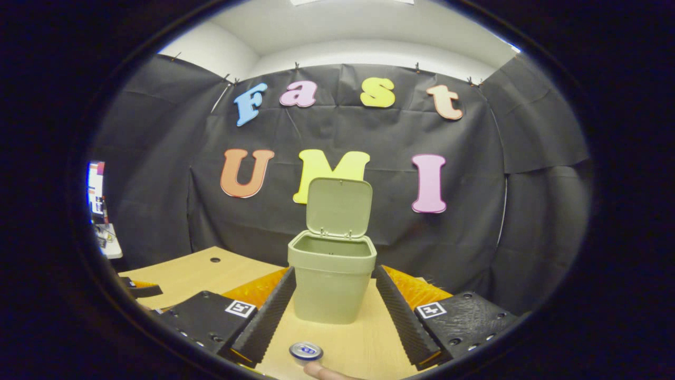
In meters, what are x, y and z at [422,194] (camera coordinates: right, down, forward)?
(0.370, -0.003, 0.684)

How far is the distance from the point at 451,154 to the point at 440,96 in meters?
0.432

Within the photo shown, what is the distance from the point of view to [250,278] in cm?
55.8

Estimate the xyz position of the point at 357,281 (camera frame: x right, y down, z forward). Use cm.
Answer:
(4.1, 21.3, 32.5)

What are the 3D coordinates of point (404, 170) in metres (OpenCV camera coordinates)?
(0.300, -0.129, 0.725)

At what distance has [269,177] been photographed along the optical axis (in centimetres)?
80.0

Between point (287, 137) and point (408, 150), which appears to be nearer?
point (408, 150)

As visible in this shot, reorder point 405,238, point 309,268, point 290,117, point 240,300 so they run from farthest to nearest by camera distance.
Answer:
1. point 290,117
2. point 405,238
3. point 309,268
4. point 240,300

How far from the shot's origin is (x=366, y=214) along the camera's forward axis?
0.504 metres

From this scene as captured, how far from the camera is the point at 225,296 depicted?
0.073 metres

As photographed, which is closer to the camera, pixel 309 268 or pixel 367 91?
pixel 309 268

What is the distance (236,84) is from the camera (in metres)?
0.815

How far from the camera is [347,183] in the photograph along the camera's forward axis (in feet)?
1.643

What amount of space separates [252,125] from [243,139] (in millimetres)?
107

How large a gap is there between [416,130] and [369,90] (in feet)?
1.243

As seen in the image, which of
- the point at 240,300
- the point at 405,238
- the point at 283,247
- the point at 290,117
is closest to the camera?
the point at 240,300

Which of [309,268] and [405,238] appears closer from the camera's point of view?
[309,268]

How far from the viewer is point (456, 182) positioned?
0.652 m

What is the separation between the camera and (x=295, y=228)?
0.772 meters

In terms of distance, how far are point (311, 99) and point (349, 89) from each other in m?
0.229

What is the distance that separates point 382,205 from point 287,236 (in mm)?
477

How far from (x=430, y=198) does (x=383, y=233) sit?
278mm

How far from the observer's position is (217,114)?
0.778 meters
